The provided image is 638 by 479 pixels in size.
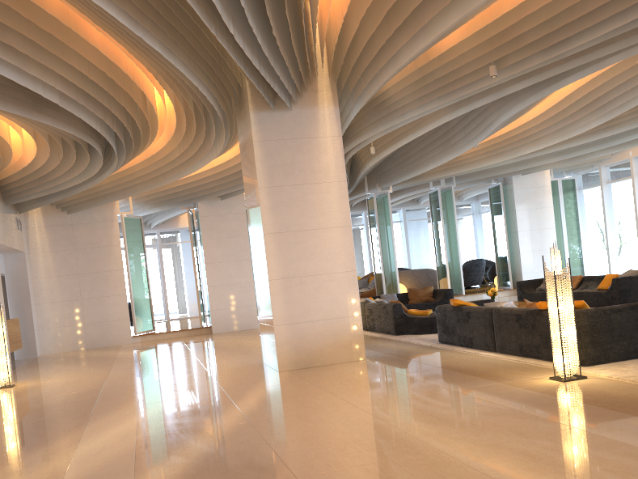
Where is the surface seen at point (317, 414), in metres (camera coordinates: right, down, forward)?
(-0.01, 1.57, 6.35)

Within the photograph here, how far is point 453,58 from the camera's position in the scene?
9.49 metres

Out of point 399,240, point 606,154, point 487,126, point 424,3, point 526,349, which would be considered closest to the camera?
point 424,3

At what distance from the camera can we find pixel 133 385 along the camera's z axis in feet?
32.4

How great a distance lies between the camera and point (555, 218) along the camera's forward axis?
72.5 ft

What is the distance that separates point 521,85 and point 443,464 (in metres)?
7.10

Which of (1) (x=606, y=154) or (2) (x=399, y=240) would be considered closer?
(1) (x=606, y=154)

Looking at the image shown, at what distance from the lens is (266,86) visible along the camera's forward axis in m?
9.20

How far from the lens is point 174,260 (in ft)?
86.4

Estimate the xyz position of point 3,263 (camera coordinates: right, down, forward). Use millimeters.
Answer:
(-7694, 586, 17466)

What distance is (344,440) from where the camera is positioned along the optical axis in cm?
524

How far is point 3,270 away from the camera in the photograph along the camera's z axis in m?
17.3

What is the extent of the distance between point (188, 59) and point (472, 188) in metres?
19.3

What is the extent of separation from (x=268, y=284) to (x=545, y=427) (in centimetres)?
533

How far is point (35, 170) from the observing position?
13.8 metres

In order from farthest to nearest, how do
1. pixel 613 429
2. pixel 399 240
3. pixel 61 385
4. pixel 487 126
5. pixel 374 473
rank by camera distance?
pixel 399 240 → pixel 487 126 → pixel 61 385 → pixel 613 429 → pixel 374 473

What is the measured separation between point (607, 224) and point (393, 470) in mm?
18678

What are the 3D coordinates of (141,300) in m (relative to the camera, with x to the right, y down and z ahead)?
(-4.80, 1.65, 19.23)

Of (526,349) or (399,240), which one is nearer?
(526,349)

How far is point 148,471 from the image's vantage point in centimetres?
495

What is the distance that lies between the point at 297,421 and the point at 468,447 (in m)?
1.92

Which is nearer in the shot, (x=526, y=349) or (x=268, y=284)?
(x=526, y=349)

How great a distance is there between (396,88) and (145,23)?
5164 millimetres
